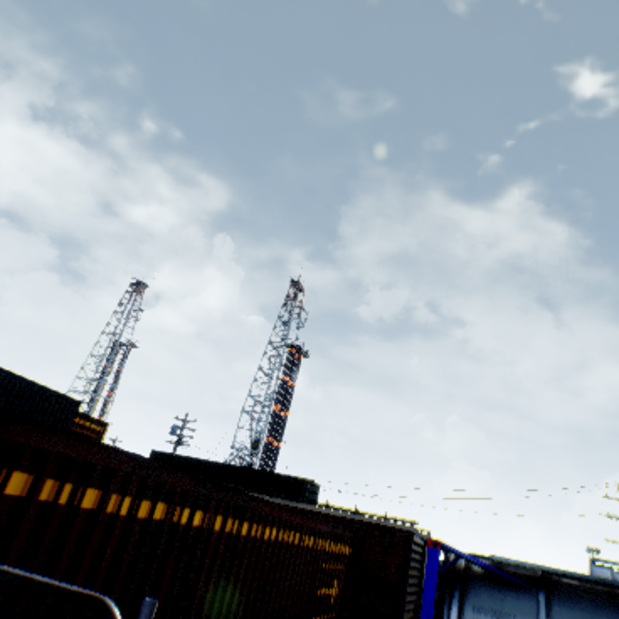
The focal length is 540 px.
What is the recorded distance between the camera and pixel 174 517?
667cm

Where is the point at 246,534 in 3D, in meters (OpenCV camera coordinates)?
(-0.88, 3.32, 8.50)

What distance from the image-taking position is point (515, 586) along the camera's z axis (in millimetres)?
9110

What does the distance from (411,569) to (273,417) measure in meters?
54.6

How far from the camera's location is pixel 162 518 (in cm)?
646

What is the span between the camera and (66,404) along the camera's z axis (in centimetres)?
2520

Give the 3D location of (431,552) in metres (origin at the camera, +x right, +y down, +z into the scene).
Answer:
(2.09, 4.05, 9.37)

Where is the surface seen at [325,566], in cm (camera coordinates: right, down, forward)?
(42, 549, 1224)

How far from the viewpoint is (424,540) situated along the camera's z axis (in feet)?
71.1

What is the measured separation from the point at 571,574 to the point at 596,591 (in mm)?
431

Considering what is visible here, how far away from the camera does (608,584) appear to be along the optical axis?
358 inches

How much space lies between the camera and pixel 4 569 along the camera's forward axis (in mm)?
3027

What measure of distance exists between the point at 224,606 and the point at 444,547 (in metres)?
3.71

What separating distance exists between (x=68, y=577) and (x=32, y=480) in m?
1.11

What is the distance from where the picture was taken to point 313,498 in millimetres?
37785

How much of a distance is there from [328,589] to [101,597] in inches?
432

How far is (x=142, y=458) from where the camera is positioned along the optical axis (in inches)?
234

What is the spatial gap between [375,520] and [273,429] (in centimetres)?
5350
